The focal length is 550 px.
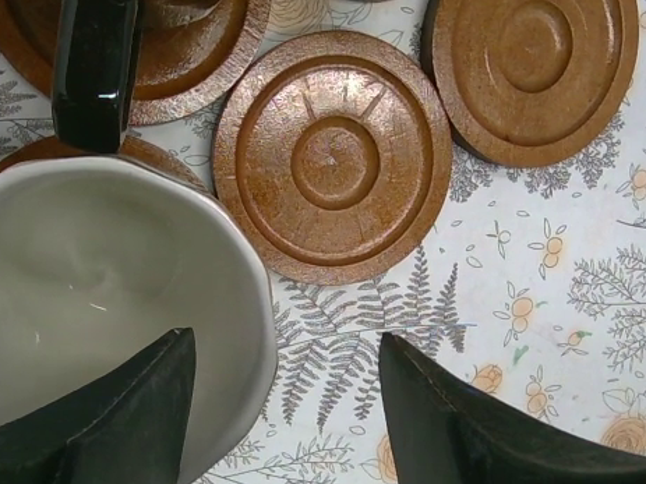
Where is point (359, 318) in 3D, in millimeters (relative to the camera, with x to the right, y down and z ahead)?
(18, 38, 270)

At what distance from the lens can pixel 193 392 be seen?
14.8cm

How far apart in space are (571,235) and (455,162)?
0.268 feet

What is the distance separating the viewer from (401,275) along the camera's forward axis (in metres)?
0.273

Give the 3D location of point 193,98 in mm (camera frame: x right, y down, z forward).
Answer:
(-52, -57, 221)

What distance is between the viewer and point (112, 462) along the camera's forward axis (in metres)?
0.079

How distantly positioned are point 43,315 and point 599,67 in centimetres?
26.9

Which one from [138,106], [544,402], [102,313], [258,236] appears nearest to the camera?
[102,313]

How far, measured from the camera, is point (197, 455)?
0.130m

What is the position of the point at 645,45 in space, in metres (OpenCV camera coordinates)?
(0.163, -0.099, 0.291)

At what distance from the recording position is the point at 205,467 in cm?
13.0

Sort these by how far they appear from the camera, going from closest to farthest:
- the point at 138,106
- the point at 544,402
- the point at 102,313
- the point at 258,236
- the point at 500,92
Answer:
the point at 102,313 → the point at 138,106 → the point at 258,236 → the point at 500,92 → the point at 544,402

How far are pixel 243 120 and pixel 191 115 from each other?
0.072 feet

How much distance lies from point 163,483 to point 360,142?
0.572 feet

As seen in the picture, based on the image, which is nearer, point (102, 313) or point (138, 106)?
point (102, 313)

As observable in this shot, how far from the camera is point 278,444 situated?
0.269 metres

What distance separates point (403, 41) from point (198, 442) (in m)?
0.195

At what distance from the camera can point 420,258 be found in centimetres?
27.4

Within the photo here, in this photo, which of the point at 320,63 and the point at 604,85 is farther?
the point at 604,85

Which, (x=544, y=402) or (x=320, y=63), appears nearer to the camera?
(x=320, y=63)

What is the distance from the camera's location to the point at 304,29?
0.780ft

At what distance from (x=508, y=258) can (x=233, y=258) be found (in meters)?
0.200

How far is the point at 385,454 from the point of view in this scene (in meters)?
0.289
